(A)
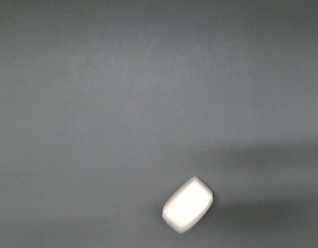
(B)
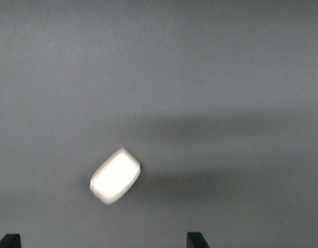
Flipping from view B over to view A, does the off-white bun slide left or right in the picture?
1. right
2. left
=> 1
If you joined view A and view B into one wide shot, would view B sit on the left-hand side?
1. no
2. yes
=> 1
